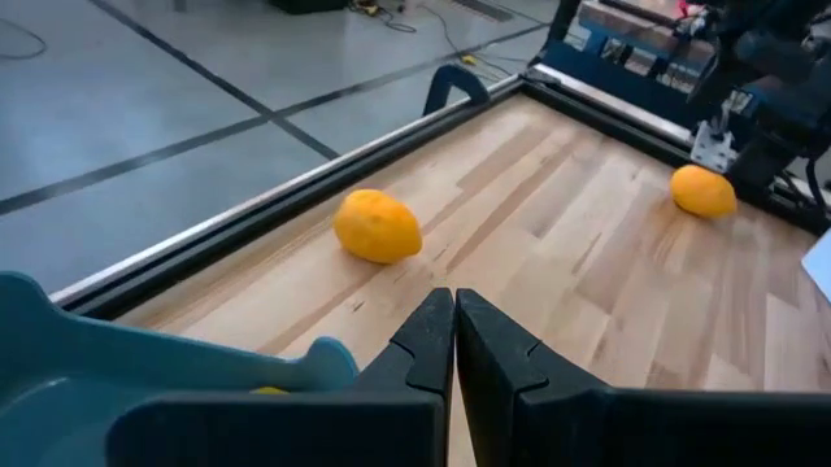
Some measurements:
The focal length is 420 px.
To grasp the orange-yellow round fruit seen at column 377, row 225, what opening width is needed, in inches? ~3 inches.
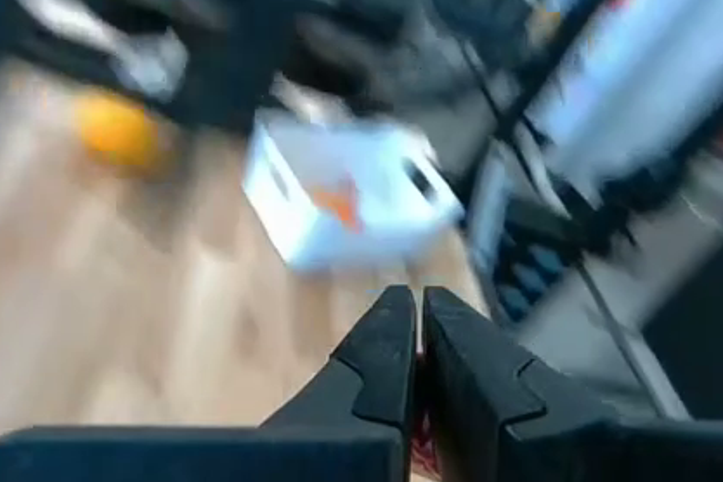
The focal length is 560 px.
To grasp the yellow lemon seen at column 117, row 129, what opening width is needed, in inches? ~3 inches.
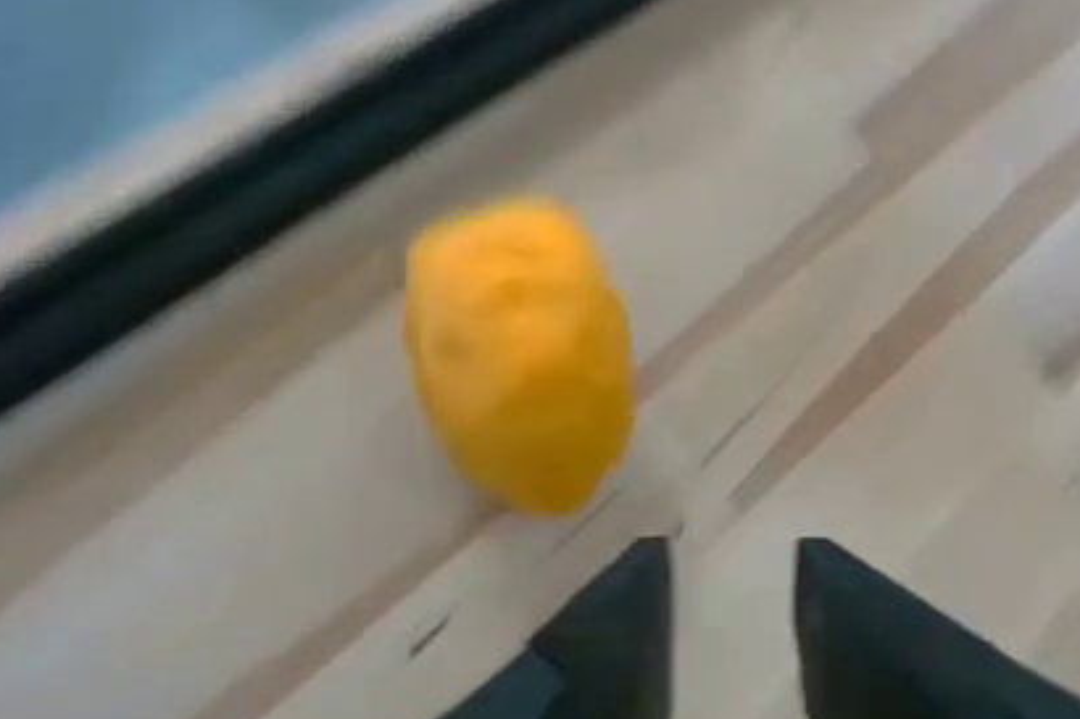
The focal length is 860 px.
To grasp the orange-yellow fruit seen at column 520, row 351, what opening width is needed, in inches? ~2 inches.
